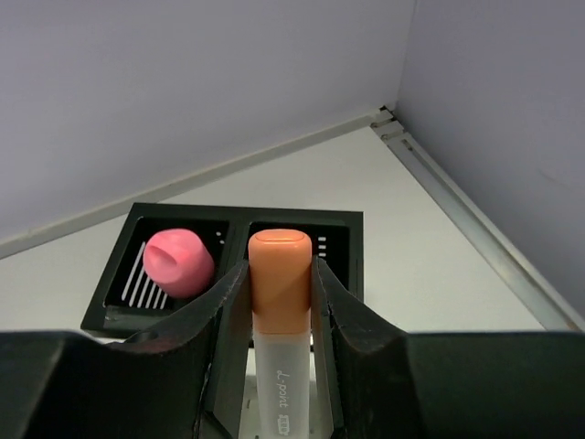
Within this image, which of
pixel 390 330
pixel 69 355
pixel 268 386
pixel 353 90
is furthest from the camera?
pixel 353 90

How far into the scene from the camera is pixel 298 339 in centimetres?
14.5

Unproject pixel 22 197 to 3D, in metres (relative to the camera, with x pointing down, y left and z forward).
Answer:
(-0.030, 0.330, 0.433)

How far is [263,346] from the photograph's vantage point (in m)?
0.14

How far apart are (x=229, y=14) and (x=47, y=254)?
0.35 metres

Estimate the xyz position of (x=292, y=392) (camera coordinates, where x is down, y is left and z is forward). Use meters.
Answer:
(0.074, 0.001, 0.155)

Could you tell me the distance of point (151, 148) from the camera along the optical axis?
45.7 cm

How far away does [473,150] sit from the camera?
0.44 meters

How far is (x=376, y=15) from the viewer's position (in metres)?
0.44

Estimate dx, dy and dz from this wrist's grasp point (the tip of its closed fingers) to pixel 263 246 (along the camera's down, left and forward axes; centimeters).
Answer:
(-1.0, 0.6, -1.9)

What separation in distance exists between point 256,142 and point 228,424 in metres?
0.46

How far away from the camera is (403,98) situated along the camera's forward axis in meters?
0.54

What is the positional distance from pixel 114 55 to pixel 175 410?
39.7 cm

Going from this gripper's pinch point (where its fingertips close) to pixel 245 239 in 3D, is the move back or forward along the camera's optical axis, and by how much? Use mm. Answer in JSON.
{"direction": "forward", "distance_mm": 117}

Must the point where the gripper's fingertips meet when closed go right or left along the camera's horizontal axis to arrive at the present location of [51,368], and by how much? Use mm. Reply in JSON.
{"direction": "left", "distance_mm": 17}

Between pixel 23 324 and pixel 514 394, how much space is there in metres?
0.47

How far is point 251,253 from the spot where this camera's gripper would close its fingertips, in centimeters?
2.0

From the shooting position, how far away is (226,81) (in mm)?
432

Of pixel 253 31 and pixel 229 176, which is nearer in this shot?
pixel 253 31

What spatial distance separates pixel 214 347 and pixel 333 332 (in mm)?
27

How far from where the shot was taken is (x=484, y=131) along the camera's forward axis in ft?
1.36

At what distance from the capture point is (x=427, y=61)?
46.1cm

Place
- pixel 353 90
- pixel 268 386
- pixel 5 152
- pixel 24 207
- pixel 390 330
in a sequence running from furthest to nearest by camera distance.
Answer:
pixel 353 90 > pixel 24 207 > pixel 5 152 > pixel 268 386 > pixel 390 330

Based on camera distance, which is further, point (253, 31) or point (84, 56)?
point (253, 31)

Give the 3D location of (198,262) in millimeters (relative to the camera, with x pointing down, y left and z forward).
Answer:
(27, 64, 243)

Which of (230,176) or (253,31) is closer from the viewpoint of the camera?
(253,31)

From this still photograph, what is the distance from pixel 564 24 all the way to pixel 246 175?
0.36 meters
